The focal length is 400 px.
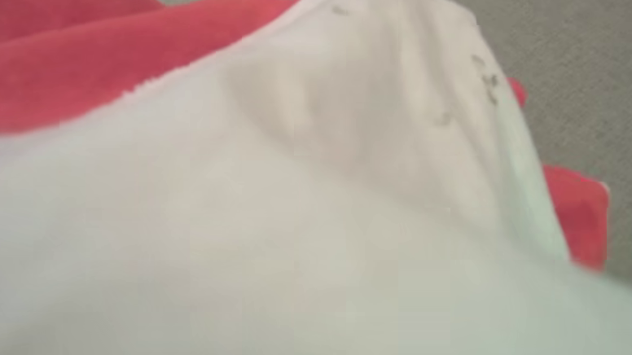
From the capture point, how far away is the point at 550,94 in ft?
0.738

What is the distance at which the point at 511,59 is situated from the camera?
23.9cm

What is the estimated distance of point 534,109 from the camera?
0.708 feet

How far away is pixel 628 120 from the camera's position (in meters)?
0.221
